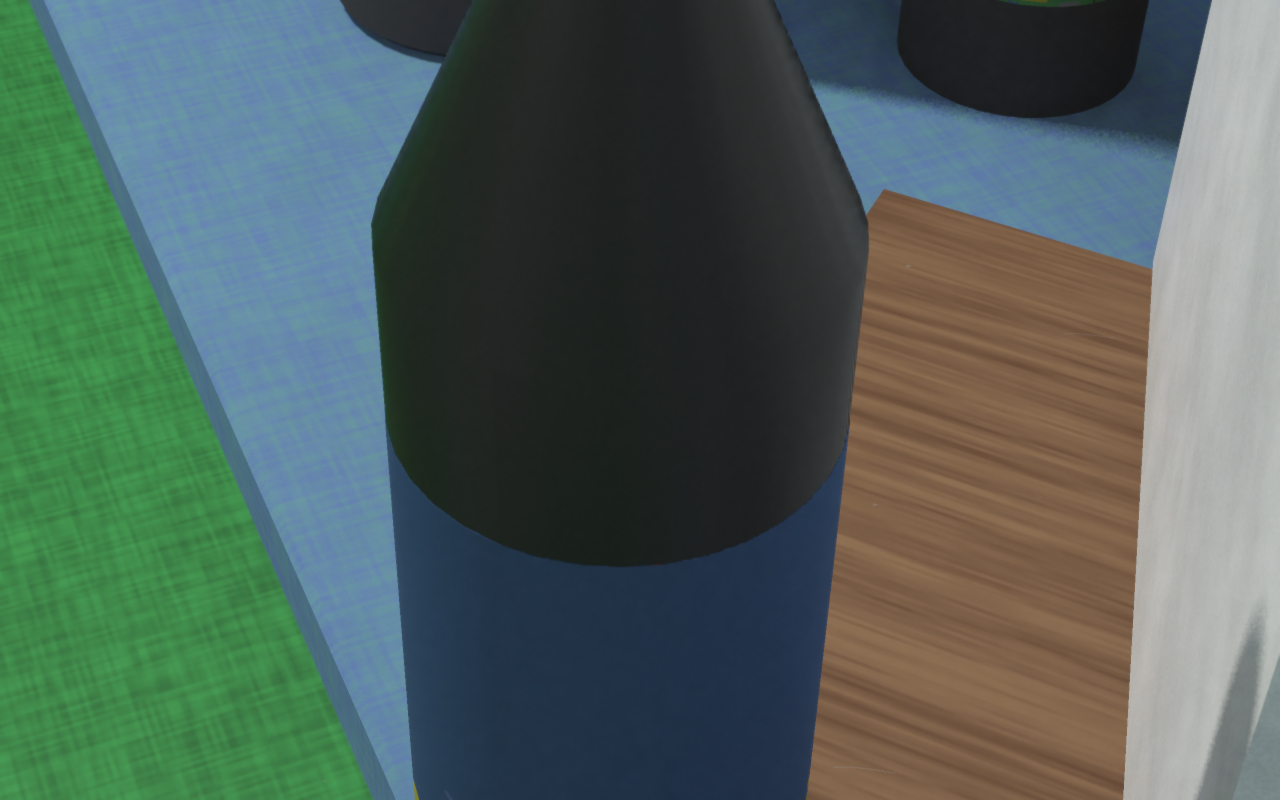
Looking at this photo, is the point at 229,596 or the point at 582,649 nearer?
the point at 582,649

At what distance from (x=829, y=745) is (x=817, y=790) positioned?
0.043 ft

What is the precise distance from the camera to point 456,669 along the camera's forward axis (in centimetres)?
37.0

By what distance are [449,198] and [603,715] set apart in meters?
0.094

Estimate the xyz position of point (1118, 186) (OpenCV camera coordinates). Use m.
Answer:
(0.142, -0.063, 0.663)

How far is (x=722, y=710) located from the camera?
368 millimetres

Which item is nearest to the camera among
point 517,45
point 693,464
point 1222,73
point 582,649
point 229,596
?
point 517,45

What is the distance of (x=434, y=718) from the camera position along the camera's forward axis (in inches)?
15.25

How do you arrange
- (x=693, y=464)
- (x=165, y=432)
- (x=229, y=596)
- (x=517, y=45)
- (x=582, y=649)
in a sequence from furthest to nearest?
(x=165, y=432)
(x=229, y=596)
(x=582, y=649)
(x=693, y=464)
(x=517, y=45)

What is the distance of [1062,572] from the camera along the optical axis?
545mm

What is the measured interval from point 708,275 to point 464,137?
39mm

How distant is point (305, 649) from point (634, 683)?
1130 mm

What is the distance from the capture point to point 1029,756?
503mm

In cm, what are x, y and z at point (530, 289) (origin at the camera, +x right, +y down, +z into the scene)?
(-1.5, -1.5, 31.1)

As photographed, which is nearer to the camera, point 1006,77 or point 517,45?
point 517,45

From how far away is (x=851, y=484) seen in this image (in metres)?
0.566

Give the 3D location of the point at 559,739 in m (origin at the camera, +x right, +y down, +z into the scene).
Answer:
(-0.013, 0.056, 0.368)

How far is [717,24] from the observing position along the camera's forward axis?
0.989 ft

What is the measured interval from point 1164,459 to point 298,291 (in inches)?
9.56

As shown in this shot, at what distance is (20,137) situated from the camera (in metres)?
1.865

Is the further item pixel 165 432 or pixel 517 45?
pixel 165 432

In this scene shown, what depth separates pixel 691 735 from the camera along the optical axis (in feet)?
1.211

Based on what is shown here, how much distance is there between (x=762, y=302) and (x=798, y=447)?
31 mm
